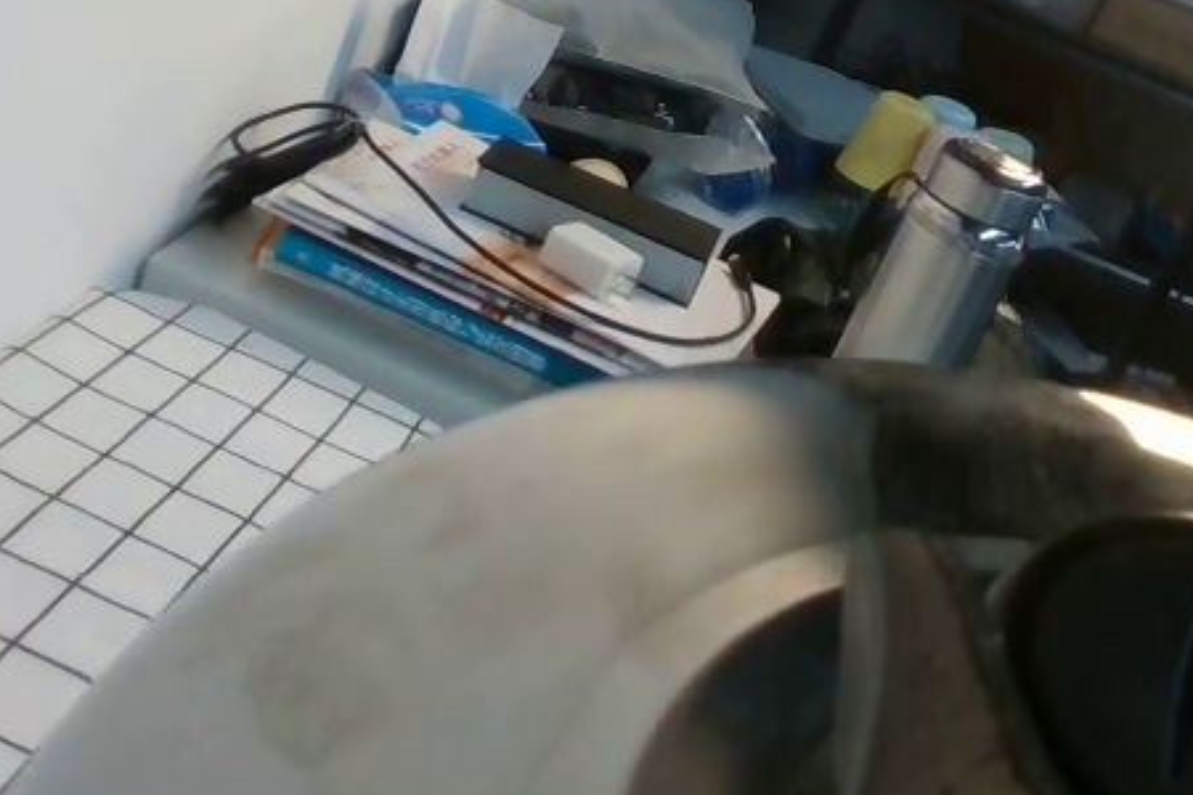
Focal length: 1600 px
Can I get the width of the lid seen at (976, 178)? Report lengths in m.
About 0.042 metres, judging by the image.
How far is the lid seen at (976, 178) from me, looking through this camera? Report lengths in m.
Maybe 0.598 metres.
